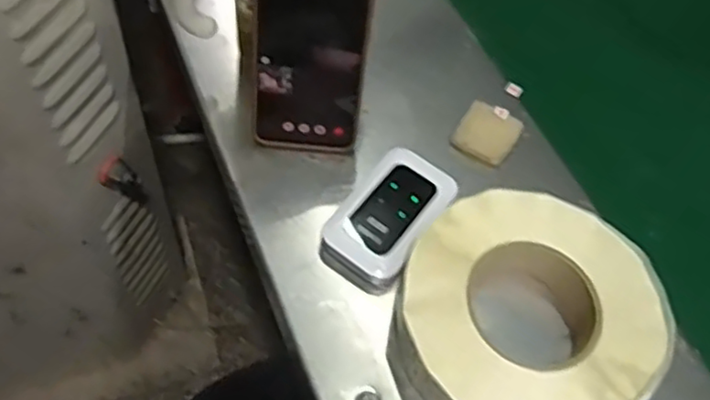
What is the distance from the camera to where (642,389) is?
39.4 centimetres

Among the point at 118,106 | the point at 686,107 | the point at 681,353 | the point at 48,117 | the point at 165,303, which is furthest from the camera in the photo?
the point at 165,303

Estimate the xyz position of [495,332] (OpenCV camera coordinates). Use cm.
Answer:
(9.1, 8.5, 45.7)

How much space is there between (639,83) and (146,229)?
67.2 centimetres

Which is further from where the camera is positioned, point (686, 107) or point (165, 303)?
point (165, 303)

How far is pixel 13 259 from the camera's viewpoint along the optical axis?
756mm

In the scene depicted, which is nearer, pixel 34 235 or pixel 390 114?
pixel 390 114

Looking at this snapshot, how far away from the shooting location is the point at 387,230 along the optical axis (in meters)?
0.464

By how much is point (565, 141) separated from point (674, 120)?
131mm

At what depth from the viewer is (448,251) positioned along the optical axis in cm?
43.0

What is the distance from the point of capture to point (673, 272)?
0.812 meters

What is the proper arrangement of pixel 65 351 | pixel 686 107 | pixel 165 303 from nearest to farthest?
pixel 686 107, pixel 65 351, pixel 165 303

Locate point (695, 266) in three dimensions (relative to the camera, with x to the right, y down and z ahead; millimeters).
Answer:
(391, 73, 802)

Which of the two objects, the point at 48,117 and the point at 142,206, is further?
the point at 142,206

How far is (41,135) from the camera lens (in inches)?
24.75

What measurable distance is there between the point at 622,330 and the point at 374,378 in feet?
0.495

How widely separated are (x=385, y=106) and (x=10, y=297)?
575 millimetres

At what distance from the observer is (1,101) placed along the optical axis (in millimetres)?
563

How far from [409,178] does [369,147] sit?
4.8cm

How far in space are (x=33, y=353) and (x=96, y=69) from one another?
0.487m

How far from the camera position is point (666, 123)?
0.848m

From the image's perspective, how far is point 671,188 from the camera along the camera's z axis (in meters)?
0.835

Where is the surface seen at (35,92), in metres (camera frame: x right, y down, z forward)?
(-0.281, -0.095, 0.584)
